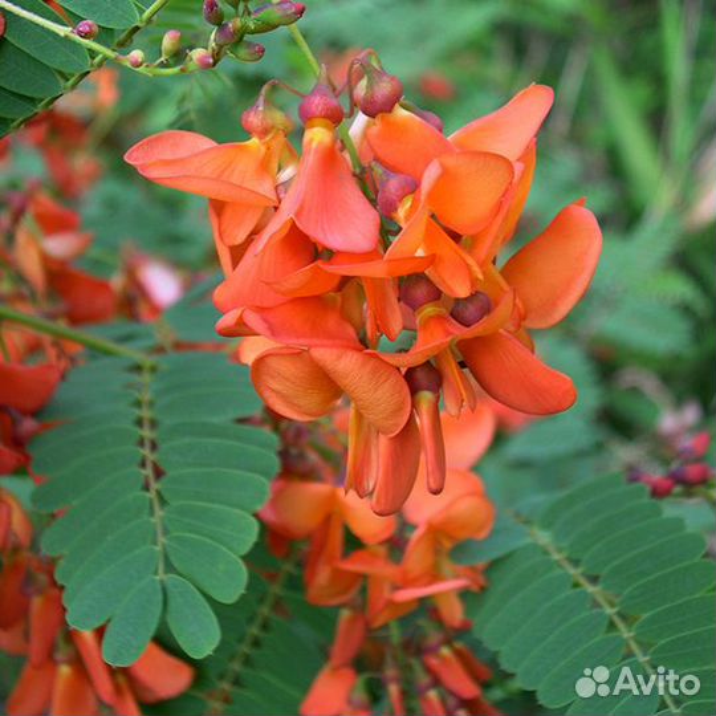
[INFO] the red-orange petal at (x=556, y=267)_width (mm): 10
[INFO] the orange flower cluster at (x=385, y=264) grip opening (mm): 63
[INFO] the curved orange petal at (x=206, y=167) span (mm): 20
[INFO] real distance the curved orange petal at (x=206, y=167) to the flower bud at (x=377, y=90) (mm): 25
